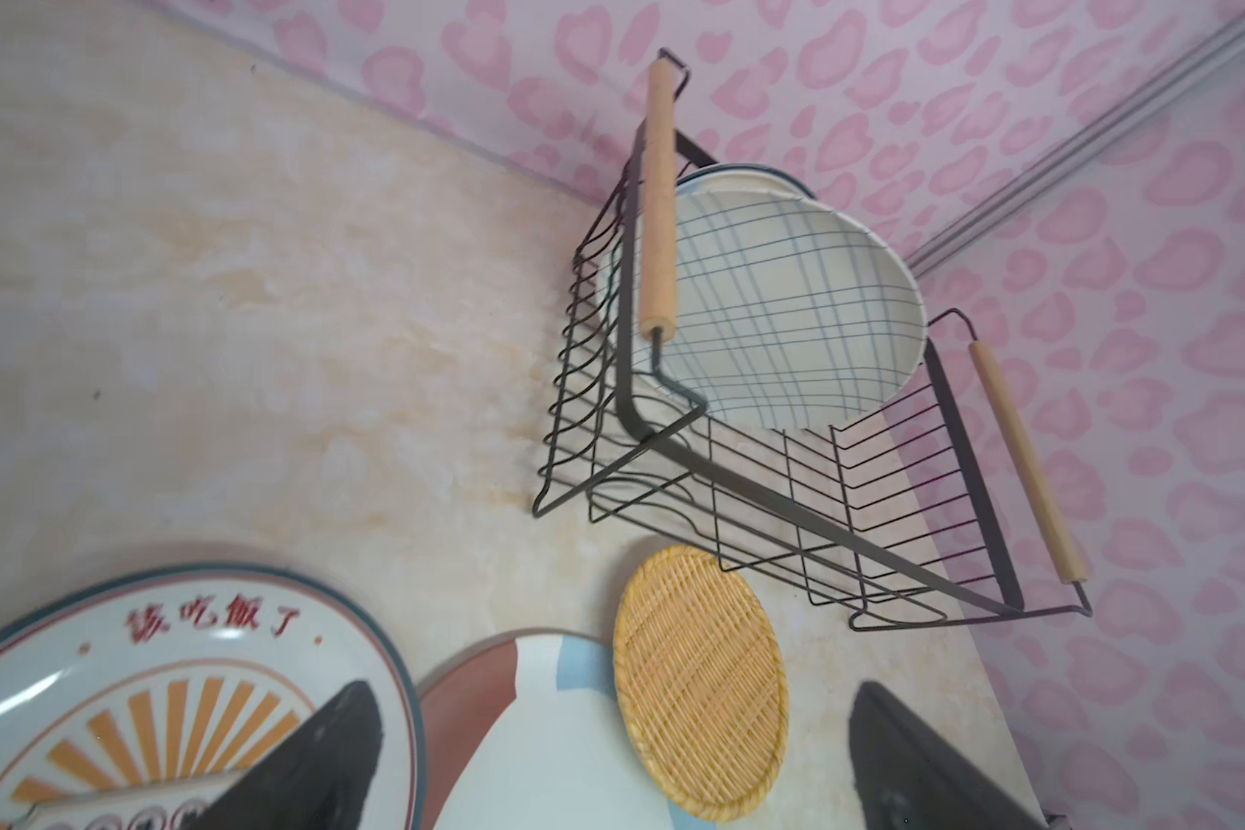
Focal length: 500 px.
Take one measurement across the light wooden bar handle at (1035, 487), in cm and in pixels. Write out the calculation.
True size ≈ 24.5 cm
Edge pixels: (973, 342), (1076, 581)
Apparent size = √((1076 − 973)² + (581 − 342)²) = 260 px
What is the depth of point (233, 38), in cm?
41.5
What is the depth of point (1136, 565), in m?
0.598
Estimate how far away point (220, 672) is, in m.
0.245
